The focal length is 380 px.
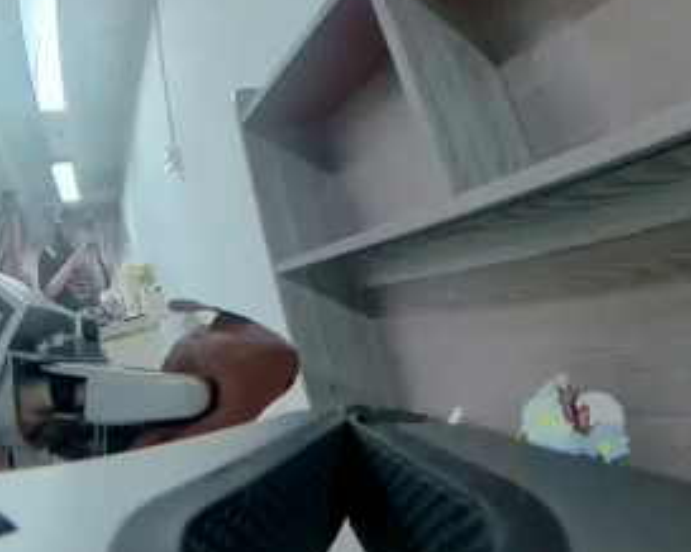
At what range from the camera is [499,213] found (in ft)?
1.138

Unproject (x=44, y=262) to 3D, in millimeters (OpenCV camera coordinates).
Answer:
(-1834, -28, 1987)

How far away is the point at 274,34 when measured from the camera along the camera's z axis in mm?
646

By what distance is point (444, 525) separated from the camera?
76 mm

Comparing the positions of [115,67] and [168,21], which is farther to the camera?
[115,67]

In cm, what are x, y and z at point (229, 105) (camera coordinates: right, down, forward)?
(-30.1, -43.1, 88.7)

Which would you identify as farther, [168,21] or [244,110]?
[168,21]

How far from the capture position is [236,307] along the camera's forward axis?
44.48 inches

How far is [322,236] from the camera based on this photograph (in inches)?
21.82

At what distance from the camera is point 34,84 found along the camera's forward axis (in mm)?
1724

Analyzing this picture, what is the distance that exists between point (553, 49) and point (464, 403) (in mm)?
409

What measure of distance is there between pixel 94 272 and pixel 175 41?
4.880 ft

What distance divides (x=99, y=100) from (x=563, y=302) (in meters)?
3.295

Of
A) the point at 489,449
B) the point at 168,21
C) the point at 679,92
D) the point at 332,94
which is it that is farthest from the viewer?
the point at 168,21

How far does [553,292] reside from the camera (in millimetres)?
339

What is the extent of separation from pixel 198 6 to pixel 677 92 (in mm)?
1257

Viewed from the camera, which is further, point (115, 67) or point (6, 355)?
point (115, 67)

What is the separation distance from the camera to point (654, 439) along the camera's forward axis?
0.287 meters

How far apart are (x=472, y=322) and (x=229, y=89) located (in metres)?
0.819

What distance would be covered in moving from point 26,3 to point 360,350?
2.101m

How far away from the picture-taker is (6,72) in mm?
1806

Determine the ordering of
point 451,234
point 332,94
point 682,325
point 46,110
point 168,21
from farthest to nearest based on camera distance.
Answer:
point 46,110
point 168,21
point 332,94
point 451,234
point 682,325

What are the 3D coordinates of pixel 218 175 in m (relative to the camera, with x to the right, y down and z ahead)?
(-0.368, -0.283, 1.043)
